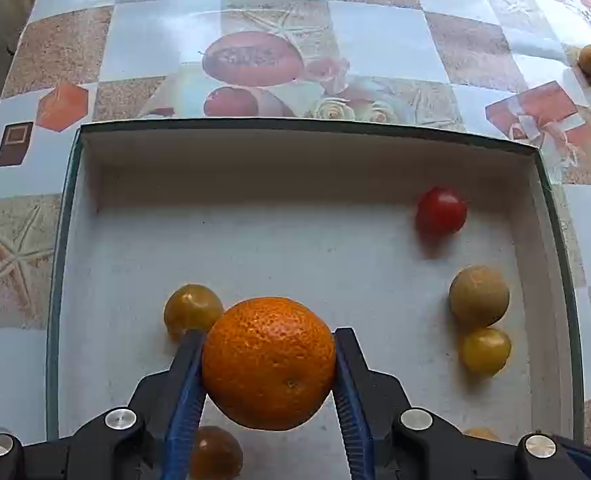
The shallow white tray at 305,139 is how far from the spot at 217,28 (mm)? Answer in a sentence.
The distance of the spot at 217,28 from the shallow white tray at 305,139 is about 101 millimetres.

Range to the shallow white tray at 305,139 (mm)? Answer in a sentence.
The image puts the shallow white tray at 305,139 at a depth of 167 millimetres.

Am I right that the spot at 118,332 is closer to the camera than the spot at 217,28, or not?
yes

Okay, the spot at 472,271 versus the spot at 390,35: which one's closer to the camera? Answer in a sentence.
Of the spot at 390,35 and the spot at 472,271, the one nearer the lens is the spot at 472,271.

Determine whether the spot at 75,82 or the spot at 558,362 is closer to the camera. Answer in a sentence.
Of the spot at 75,82 and the spot at 558,362, the one in front from the camera's view is the spot at 558,362.

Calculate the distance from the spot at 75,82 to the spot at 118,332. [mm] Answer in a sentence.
The straight-line distance between the spot at 75,82 and the spot at 118,332 is 134 millimetres.

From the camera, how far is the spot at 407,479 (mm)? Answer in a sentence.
The spot at 407,479 lies at roughly 68 millimetres from the camera.

